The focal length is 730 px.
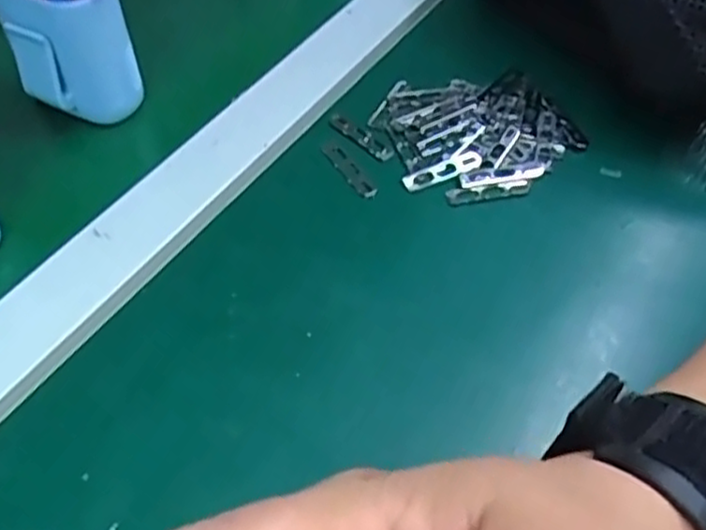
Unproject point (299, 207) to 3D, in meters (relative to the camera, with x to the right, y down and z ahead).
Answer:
(-0.027, -0.029, 0.361)

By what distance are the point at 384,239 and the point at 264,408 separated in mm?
104

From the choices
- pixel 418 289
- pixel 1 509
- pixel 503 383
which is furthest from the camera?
pixel 418 289

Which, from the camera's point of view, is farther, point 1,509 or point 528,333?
point 528,333

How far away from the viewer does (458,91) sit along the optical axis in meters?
0.415

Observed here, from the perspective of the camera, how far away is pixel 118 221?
347mm

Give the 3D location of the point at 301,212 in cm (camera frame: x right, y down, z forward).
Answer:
(-2.5, -2.6, 35.9)

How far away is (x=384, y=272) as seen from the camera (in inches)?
13.35

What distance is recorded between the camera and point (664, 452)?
0.573 feet

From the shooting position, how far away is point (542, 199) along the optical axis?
0.365 meters

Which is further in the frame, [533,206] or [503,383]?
[533,206]

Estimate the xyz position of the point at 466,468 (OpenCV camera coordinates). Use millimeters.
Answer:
(25, 45, 162)

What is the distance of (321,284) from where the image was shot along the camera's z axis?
1.088ft

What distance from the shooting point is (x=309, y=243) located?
0.347 metres

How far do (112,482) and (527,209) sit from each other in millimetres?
226

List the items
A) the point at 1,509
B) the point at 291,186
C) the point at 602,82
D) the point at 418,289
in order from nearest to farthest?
1. the point at 1,509
2. the point at 418,289
3. the point at 291,186
4. the point at 602,82

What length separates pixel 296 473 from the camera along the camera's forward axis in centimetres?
27.2

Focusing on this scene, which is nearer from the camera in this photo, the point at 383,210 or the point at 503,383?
the point at 503,383

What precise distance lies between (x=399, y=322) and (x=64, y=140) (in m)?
0.223

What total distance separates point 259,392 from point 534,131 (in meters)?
0.208

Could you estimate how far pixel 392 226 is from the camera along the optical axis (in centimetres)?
35.3

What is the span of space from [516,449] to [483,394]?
0.084 ft

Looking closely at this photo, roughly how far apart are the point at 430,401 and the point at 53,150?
0.841ft
